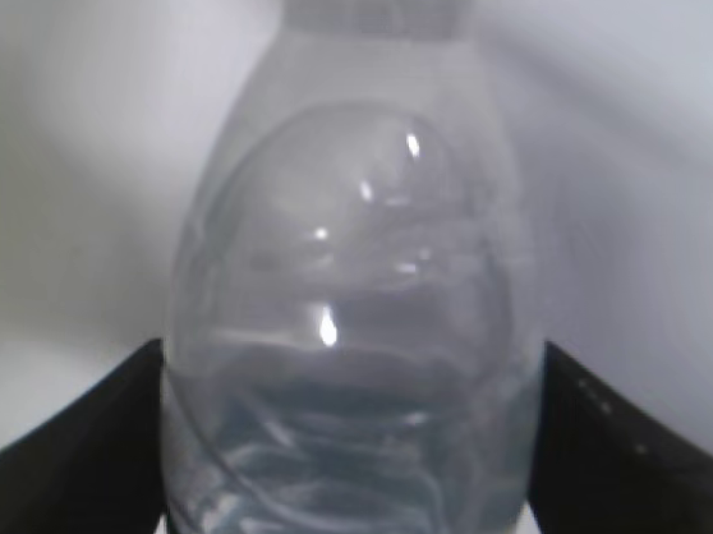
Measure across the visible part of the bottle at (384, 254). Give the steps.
Physical span ≈ 7.1 cm
Edge pixels: (178, 254), (529, 254)
Span in the image = 529 − 178 = 351 px
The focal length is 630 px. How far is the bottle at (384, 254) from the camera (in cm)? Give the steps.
Distance from the camera = focal length × physical span ÷ span in the image = 630 × 7.1 ÷ 351 = 12.7 cm
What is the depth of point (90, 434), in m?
0.08
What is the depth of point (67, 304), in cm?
13.3
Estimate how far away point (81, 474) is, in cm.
7.8
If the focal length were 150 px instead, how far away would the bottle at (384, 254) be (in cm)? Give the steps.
Distance from the camera = focal length × physical span ÷ span in the image = 150 × 7.1 ÷ 351 = 3.0 cm
